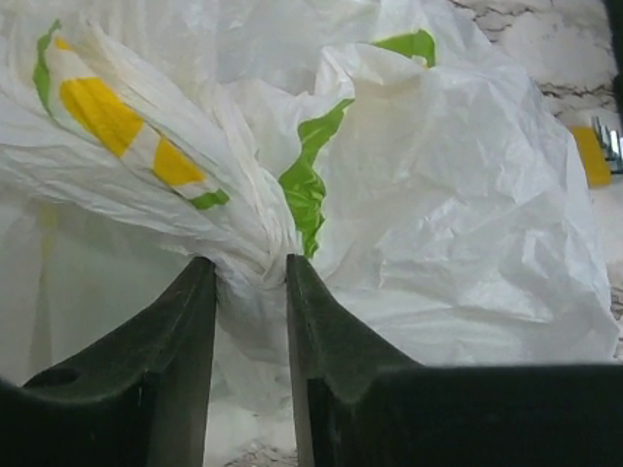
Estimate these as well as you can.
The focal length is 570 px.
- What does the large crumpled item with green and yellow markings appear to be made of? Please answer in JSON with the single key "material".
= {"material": "thin plastic film"}
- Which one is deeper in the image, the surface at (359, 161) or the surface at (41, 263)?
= surface at (359, 161)
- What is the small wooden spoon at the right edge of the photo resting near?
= It is a metal fork, near something yellow.
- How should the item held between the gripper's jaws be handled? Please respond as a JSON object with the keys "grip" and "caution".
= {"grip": "Pinch the gathered folds firmly between the jaws", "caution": "Lift slowly to avoid tearing the thin material"}
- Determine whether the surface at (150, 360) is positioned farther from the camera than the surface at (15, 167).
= No.
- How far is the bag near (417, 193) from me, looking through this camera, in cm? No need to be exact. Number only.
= 18
